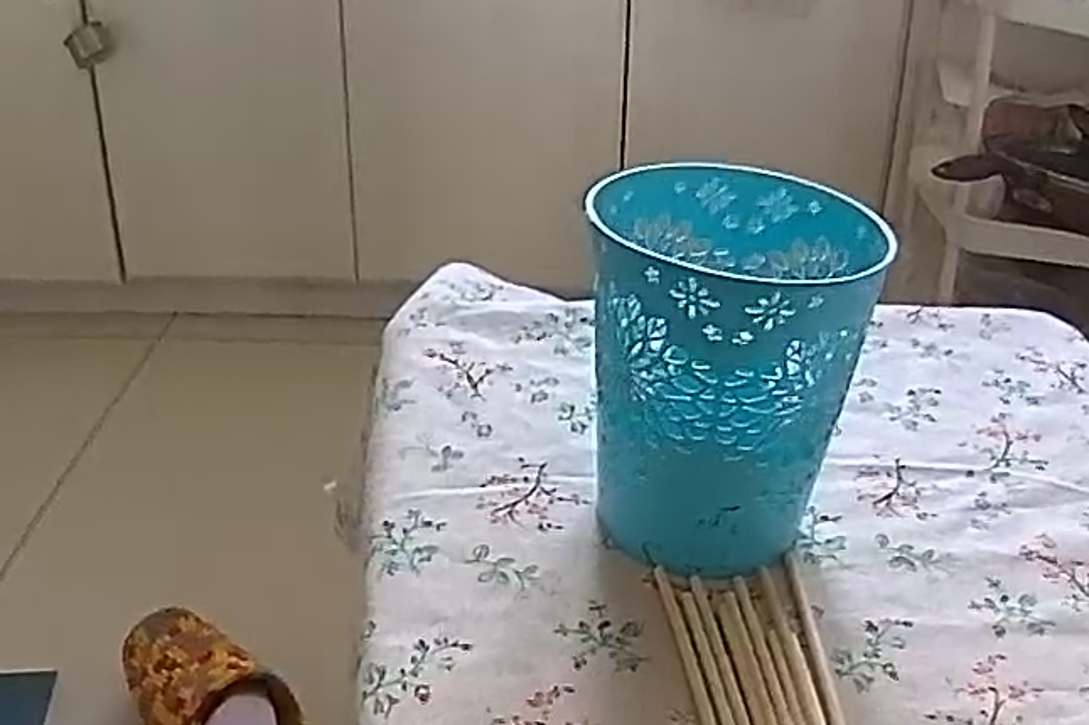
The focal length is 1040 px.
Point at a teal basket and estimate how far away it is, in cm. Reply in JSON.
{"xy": [735, 285], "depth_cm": 36.4}
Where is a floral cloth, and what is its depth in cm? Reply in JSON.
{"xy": [1054, 628], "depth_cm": 42.2}
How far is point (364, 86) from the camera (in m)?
1.297
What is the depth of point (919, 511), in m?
0.498
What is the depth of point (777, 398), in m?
0.397
